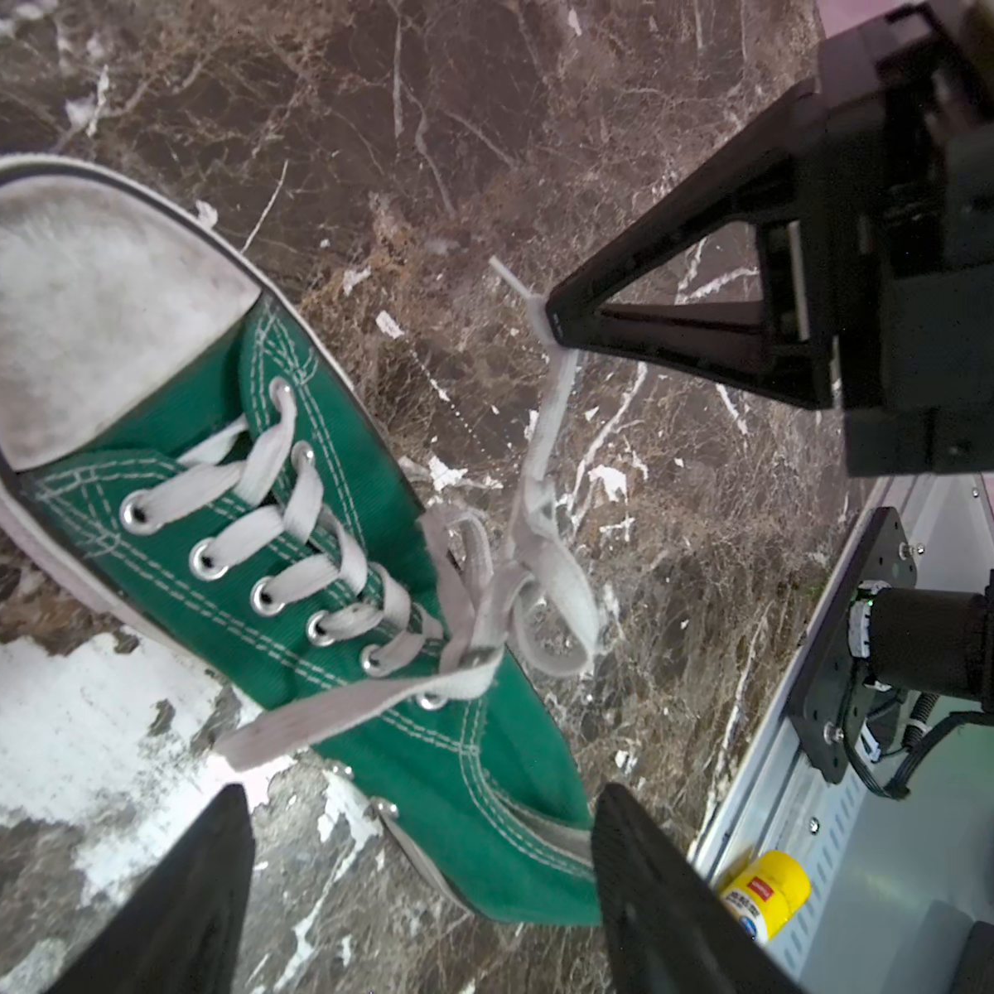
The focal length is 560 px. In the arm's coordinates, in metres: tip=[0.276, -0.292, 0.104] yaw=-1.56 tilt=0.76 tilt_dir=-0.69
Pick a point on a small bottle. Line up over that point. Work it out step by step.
Small bottle: pixel (769, 892)
Spot straight below the gripper: (252, 694)
Offset right in the image ≈ 0.268 m
Offset up in the image ≈ -0.126 m
Image right, in the arm's axes = (cos(yaw), sin(yaw)) = (cos(-1.56), sin(-1.56)) = (0.011, -1.000)
Image up, in the arm's axes = (-sin(yaw), cos(yaw)) = (1.000, 0.011)
Move = offset right × image right + offset up × image up = 0.268 × (0.011, -1.000) + (-0.126) × (1.000, 0.011) = (-0.123, -0.269) m
Target = tip + move = (0.276, -0.292) + (-0.123, -0.269) = (0.153, -0.561) m
Length of the move = √((-0.123)² + (-0.269)²) = 0.296 m
Lined up to begin with (within 0.02 m)? 0.296 ≥ 0.02, so no
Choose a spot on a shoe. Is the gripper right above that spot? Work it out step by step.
Shoe: pixel (161, 436)
Spot straight below the gripper: (252, 694)
Offset right in the image ≈ -0.034 m
Offset up in the image ≈ 0.066 m
Image right, in the arm's axes = (cos(yaw), sin(yaw)) = (cos(-1.56), sin(-1.56)) = (0.011, -1.000)
Image up, in the arm's axes = (-sin(yaw), cos(yaw)) = (1.000, 0.011)
Move = offset right × image right + offset up × image up = -0.034 × (0.011, -1.000) + 0.066 × (1.000, 0.011) = (0.066, 0.035) m
Target = tip + move = (0.276, -0.292) + (0.066, 0.035) = (0.342, -0.257) m
Length of the move = √(0.066² + 0.035²) = 0.075 m
Lined up (within 0.02 m)? 0.075 ≥ 0.02, so no
